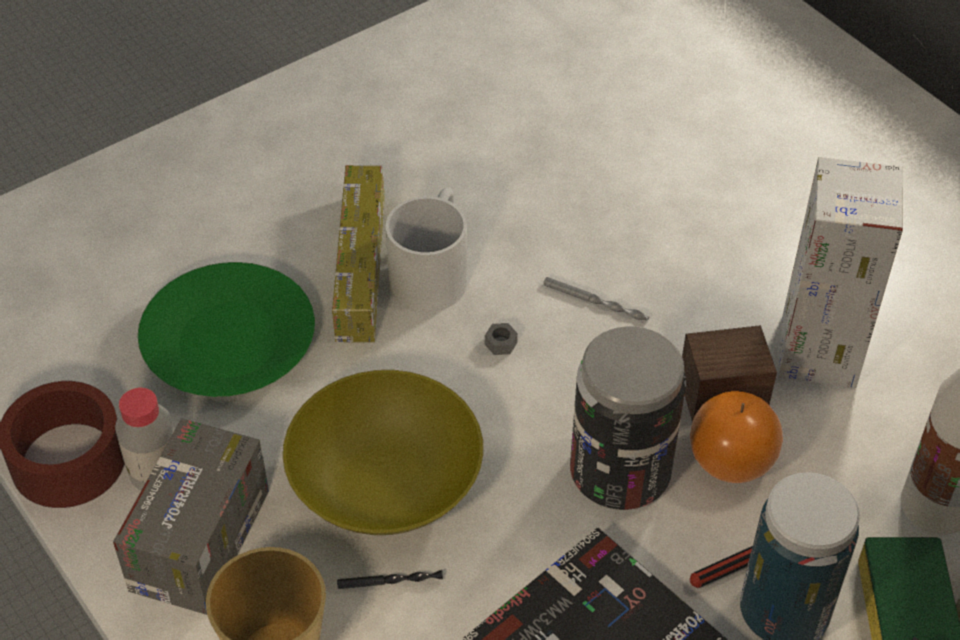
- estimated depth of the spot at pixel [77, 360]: 1.43m
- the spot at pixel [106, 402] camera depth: 1.34m
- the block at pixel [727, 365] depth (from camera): 1.35m
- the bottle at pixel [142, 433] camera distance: 1.28m
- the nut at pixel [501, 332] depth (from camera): 1.44m
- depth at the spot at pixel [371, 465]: 1.35m
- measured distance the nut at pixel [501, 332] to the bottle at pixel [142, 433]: 0.34m
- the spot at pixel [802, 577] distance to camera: 1.16m
